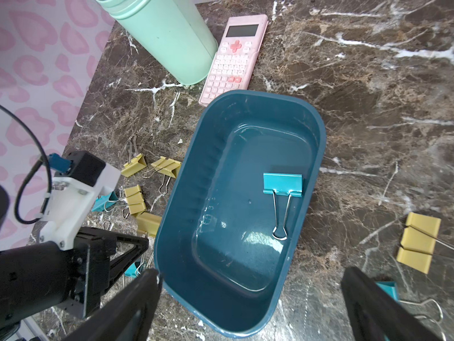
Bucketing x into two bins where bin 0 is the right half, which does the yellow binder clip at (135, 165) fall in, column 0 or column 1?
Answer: Column 1
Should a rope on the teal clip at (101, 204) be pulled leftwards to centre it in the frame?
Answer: No
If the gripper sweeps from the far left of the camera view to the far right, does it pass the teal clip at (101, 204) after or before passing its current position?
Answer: Before
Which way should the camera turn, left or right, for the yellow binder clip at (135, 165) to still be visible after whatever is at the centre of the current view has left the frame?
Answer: Left
